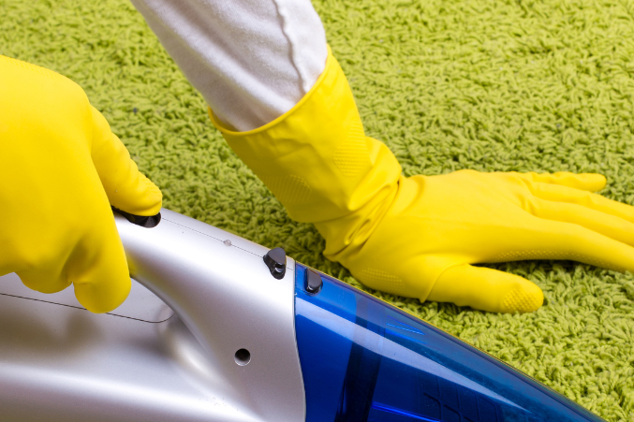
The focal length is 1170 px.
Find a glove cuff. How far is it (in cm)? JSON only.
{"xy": [322, 164], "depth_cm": 64.7}
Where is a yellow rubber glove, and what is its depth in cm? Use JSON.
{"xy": [434, 211], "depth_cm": 69.0}
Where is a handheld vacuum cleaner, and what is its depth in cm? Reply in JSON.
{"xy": [233, 404], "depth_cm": 50.5}
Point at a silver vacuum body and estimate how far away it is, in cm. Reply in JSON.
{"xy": [75, 372], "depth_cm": 49.4}
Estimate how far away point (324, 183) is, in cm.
65.6
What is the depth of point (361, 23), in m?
0.847
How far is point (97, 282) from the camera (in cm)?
47.8
